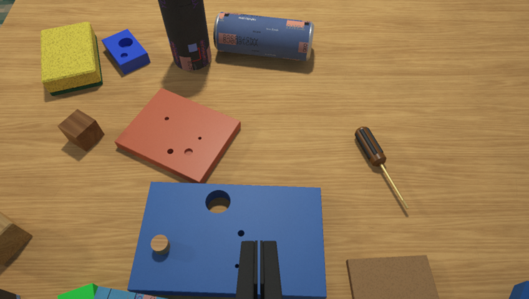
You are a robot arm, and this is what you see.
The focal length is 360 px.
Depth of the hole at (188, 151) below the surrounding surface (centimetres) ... 0.4
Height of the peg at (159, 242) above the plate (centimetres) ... 1.2
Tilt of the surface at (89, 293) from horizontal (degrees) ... 0
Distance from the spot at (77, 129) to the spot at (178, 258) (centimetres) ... 19.6
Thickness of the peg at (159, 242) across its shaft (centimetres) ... 1.6
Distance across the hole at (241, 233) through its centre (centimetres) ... 0.7
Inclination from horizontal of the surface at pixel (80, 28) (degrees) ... 0
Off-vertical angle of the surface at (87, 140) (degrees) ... 0
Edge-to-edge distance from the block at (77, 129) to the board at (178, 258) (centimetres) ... 10.2
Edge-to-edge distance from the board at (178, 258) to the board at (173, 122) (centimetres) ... 0.5
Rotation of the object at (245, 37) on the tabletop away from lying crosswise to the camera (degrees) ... 8
